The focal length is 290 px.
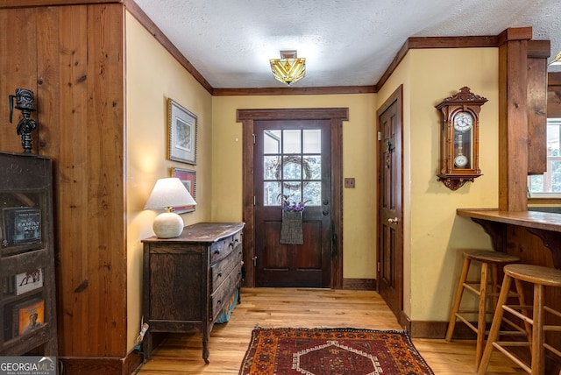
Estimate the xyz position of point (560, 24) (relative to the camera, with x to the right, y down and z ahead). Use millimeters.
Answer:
(2078, -1206, 2178)

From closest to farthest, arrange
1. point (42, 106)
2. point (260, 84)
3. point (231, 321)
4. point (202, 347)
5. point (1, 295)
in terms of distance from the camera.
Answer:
1. point (1, 295)
2. point (42, 106)
3. point (202, 347)
4. point (231, 321)
5. point (260, 84)

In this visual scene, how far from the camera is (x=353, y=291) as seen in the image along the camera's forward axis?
3.40 metres

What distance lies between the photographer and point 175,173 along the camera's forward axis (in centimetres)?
250

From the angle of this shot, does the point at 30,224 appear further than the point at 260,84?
No

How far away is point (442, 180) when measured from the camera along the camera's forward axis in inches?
92.0

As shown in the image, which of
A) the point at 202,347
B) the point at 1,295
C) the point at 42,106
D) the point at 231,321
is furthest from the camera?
the point at 231,321

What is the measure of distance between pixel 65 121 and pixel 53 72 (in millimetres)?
311

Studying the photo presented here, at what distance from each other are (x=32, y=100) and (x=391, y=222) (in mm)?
2946

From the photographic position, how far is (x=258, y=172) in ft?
11.6

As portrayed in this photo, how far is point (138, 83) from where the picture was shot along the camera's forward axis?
1.95 metres

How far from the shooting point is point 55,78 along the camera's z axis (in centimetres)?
181

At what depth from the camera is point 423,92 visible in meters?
2.36

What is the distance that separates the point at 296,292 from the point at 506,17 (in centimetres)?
307

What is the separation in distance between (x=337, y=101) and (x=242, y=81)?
3.68 feet

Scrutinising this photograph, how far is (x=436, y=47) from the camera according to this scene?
2.35m

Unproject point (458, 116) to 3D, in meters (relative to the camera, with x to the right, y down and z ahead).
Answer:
(1.39, -0.55, 2.28)

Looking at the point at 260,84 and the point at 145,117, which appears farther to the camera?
the point at 260,84

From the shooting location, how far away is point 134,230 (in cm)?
193

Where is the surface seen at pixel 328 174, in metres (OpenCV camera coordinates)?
(0.57, -0.15, 3.48)

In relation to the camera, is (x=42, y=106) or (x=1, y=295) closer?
(x=1, y=295)

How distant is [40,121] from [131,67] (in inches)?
25.1

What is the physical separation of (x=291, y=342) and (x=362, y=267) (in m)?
1.51
